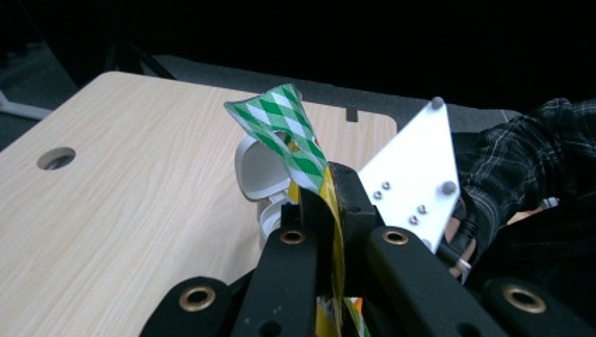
> Taking depth into account, what's the distance between point <48, 152> and point <544, 256>?
A) 3041 millimeters B) 6370 millimeters C) 1451 millimeters D) 693 millimeters
D)
> Measured from the camera, is point <449, 176> farther than point <539, 100>?
A) No B) Yes
A)
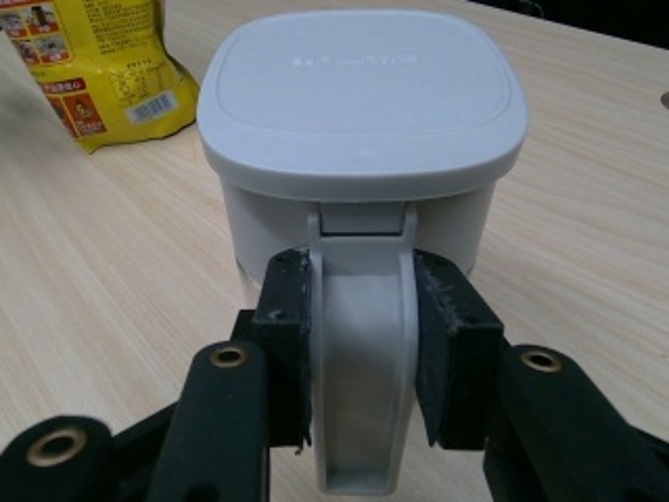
> Taking depth into account, what's the distance between point <49, 176> and point <647, 201>?
A) 3289 millimeters B) 349 millimeters C) 1557 millimeters D) 737 millimeters
B)
> Measured from the camera, is point <647, 185> farther than point <360, 183>?
A) No B) Yes
B)
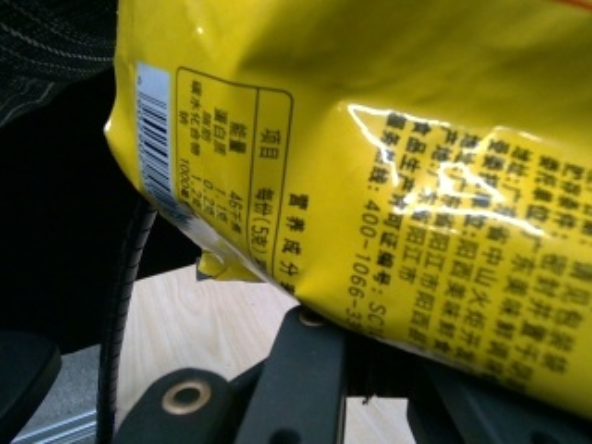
> Taking depth into account, what's the distance between point <167, 176> and point <189, 167>? Roughly is fine.
7 millimeters
> Measured from the camera, is point <215, 339> farther than point <34, 380>?
A) Yes B) No
A)
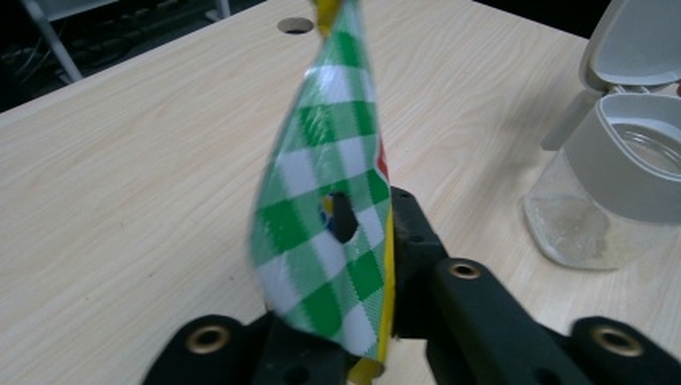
> Taking depth into account, what's the distance between point <619, 64> and point <636, 210>?
A) 23 millimeters B) 96 millimeters C) 198 millimeters D) 47 millimeters
B)
> Measured from the camera, is point <57, 45> farther than point <217, 121>?
A) Yes B) No
A)
